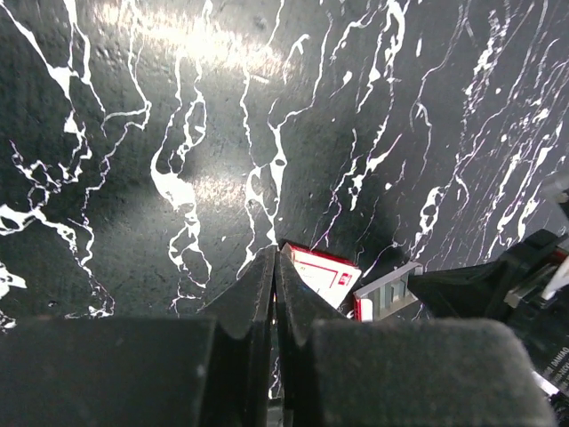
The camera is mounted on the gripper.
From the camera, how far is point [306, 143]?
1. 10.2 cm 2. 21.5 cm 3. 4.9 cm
2
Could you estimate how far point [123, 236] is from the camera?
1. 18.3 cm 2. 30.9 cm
1
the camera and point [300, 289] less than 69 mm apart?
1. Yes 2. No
2
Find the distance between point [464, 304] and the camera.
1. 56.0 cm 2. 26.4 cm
2
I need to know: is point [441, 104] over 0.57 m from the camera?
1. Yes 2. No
2
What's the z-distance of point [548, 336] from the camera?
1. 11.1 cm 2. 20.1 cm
2
